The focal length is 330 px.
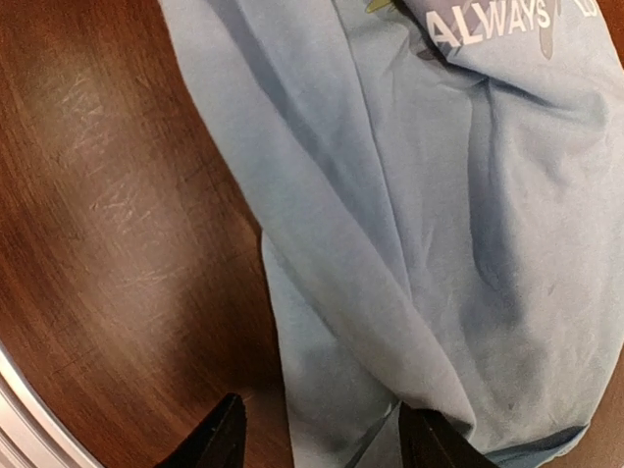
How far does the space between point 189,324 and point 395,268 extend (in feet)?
0.220

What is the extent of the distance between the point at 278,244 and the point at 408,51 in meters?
0.073

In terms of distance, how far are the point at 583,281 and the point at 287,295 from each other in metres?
0.110

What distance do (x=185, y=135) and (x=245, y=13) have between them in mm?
41

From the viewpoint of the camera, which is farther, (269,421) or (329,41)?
(269,421)

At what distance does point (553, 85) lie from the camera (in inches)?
3.14

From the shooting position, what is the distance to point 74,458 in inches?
3.83

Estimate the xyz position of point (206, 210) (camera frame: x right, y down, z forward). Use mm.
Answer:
(-31, -7, 95)

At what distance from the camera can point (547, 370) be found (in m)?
0.101

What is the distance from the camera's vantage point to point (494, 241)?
3.89 inches

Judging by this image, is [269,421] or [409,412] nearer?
[409,412]

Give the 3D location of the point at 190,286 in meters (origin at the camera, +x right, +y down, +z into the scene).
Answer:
(-0.037, 0.016, 0.098)

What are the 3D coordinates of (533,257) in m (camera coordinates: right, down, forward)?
(0.075, 0.008, 0.096)

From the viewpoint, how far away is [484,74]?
87mm

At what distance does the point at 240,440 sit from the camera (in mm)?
90

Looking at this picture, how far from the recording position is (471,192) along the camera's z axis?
0.326ft

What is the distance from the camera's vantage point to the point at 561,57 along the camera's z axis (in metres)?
0.079

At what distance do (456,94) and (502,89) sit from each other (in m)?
0.016

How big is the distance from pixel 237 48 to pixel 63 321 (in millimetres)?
105

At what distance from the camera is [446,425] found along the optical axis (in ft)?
0.220
